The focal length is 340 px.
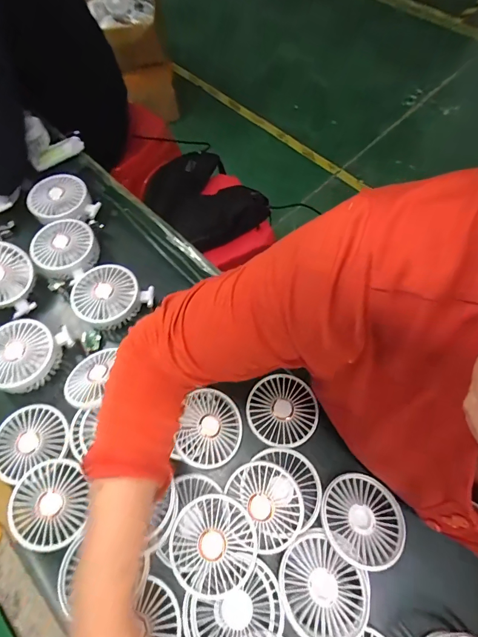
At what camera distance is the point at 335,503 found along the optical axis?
1.238ft

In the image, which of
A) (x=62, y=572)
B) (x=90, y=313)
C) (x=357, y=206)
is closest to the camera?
(x=357, y=206)

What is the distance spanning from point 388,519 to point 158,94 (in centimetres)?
162.8

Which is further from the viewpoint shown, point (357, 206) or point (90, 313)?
point (90, 313)

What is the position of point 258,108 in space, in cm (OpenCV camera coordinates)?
(9.5, -102.9, 165.7)

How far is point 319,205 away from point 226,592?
134.9 cm

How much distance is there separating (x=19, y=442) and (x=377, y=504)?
0.42 metres

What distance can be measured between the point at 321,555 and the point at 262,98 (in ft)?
5.81

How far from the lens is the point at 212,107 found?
1.51 m

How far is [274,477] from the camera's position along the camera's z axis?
0.39m

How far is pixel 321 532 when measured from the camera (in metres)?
0.36

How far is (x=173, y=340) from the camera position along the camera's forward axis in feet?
0.95

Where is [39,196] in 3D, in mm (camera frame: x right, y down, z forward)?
(-305, -186, 516)

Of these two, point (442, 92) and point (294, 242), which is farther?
point (442, 92)

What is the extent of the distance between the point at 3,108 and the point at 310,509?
709 millimetres

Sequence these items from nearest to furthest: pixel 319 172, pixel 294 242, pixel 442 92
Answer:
pixel 294 242
pixel 319 172
pixel 442 92

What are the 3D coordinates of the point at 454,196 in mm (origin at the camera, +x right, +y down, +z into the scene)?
(108, -61, 169)

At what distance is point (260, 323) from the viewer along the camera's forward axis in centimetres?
23.5

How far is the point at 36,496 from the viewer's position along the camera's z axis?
0.37 m

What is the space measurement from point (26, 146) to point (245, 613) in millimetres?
703

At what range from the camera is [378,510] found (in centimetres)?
38.4

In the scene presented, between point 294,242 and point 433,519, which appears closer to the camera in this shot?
point 294,242

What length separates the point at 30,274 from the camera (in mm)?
467
